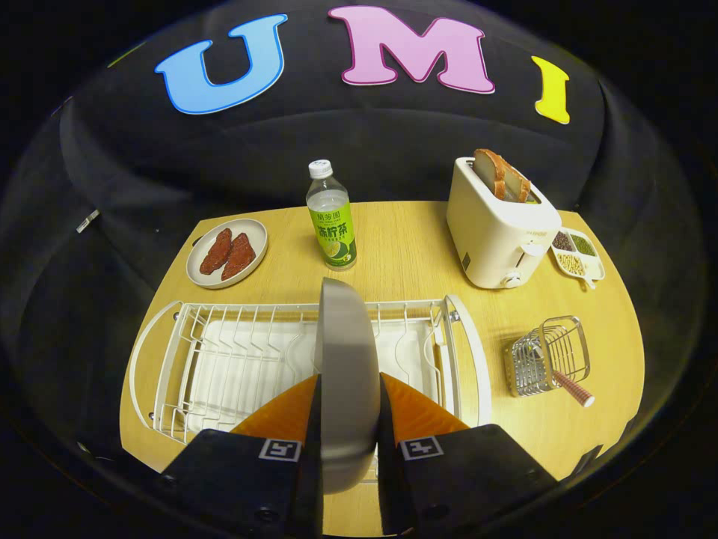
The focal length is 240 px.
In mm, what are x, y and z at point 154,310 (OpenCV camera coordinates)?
(-457, 99, 399)

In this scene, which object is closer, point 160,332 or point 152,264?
point 160,332

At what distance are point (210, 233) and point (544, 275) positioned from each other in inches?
28.98

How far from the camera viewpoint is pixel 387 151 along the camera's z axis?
0.50 metres

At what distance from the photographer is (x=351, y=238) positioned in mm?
380

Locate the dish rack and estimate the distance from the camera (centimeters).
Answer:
(224, 352), 31.8 centimeters

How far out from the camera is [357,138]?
0.47m

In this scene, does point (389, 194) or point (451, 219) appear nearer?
point (451, 219)

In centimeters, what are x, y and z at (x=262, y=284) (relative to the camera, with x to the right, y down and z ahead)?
(-17.4, 3.1, 41.7)

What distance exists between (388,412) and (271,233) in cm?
50.2

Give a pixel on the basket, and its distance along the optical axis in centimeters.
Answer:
(550,358), 18.8 centimeters

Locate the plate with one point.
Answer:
(345, 352)

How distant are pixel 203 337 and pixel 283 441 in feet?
1.17

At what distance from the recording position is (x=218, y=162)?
0.48 m

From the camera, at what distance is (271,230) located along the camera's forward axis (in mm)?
528

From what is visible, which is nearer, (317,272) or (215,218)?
(317,272)

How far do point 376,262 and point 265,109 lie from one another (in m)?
0.45

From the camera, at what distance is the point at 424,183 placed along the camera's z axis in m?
0.58

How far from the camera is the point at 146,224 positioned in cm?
59.8

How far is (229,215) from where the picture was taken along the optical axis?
0.64m
